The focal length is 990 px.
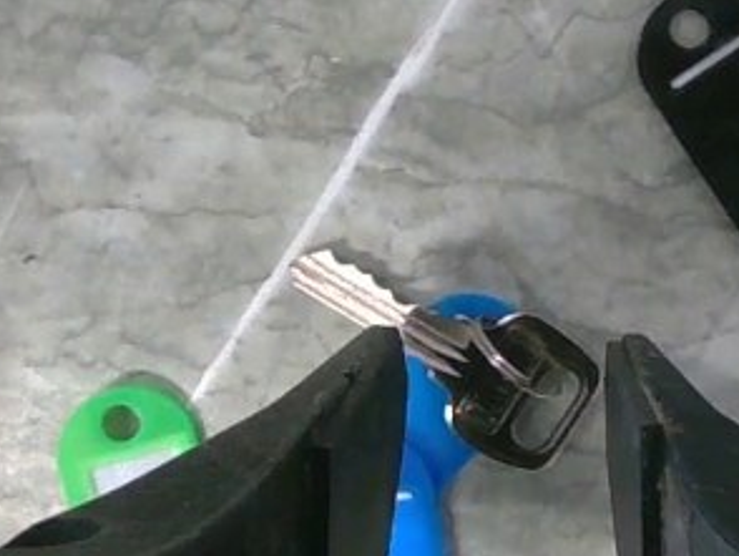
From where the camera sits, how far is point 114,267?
0.569 feet

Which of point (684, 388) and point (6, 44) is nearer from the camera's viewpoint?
point (684, 388)

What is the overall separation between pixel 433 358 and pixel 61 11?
3.24 inches

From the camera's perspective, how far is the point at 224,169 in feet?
0.55

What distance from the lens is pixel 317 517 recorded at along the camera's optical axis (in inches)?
3.91

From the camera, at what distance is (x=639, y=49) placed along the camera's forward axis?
150 mm

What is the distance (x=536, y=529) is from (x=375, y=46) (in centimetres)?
8.5

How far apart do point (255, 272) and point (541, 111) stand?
2.13 inches

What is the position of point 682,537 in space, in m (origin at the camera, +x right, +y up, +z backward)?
(0.023, -0.019, -0.071)

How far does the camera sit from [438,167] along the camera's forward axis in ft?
0.53

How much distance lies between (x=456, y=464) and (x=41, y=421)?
71 mm

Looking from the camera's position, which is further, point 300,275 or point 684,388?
point 300,275

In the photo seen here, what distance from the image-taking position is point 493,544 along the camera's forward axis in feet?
0.56

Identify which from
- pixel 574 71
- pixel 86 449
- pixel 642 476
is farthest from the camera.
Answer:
pixel 86 449

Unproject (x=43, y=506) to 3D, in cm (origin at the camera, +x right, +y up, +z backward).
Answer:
(-5.5, -3.9, -18.3)

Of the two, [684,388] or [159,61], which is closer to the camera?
[684,388]

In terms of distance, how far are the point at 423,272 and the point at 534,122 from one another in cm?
3.1

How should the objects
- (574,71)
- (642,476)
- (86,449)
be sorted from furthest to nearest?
(86,449) > (574,71) > (642,476)

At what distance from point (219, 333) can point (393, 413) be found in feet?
0.13

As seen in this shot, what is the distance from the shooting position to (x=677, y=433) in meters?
0.10

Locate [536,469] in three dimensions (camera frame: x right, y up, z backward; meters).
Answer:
(0.028, -0.032, -0.164)

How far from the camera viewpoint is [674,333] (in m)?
0.16

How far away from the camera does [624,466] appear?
0.12 m
